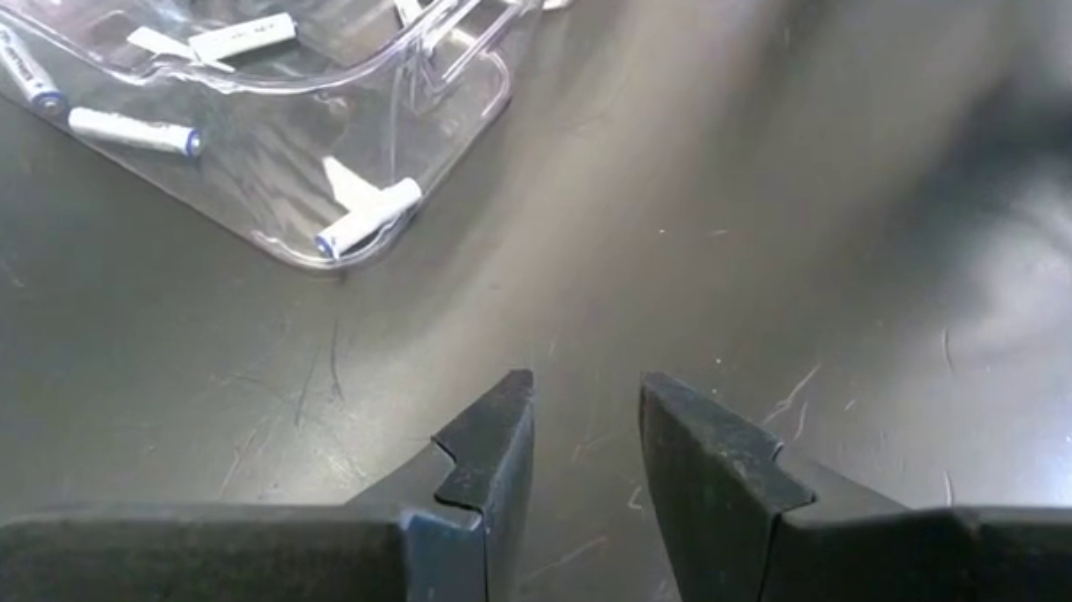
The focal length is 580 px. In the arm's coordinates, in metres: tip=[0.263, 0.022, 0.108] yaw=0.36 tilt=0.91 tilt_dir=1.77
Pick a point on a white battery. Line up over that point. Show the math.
White battery: pixel (108, 126)
Where the gripper would land: (502, 510)
Error right in the picture ~ -0.159 m
Error up in the picture ~ 0.128 m
Picture right, in the arm's axes = (cos(yaw), sin(yaw)) = (cos(0.36), sin(0.36)) = (0.936, 0.352)
Picture up, in the arm's axes = (-sin(yaw), cos(yaw)) = (-0.352, 0.936)
Move = error right * picture right + error up * picture up = -0.159 * (0.936, 0.352) + 0.128 * (-0.352, 0.936) = (-0.194, 0.064) m
Target = tip + move = (0.263, 0.022) + (-0.194, 0.064) = (0.069, 0.086) m
Length of the move = sqrt((-0.194)**2 + 0.064**2) = 0.204 m
Lined up before the move (within 0.02 m)? 0.204 >= 0.02, so no
